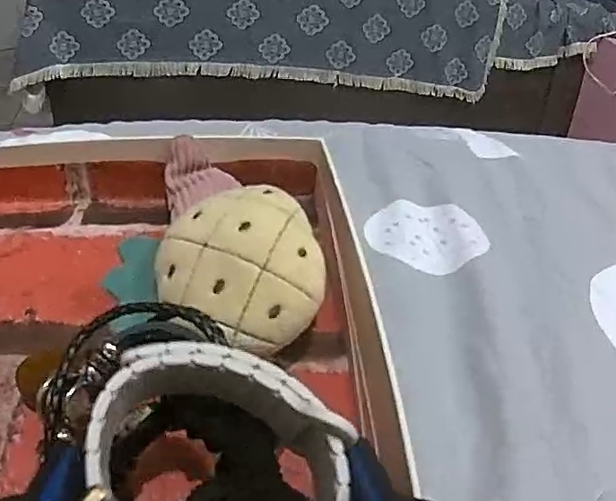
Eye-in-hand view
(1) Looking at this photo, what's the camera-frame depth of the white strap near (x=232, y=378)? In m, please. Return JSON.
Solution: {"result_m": 0.114}
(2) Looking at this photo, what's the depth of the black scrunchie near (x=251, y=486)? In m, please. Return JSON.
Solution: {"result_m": 0.115}
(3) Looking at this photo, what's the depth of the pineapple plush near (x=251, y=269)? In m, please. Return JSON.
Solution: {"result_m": 0.171}
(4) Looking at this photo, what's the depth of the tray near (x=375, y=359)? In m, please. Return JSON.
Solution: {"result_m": 0.160}
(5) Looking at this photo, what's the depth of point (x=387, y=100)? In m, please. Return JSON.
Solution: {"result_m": 1.533}
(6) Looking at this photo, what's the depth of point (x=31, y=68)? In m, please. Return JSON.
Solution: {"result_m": 1.197}
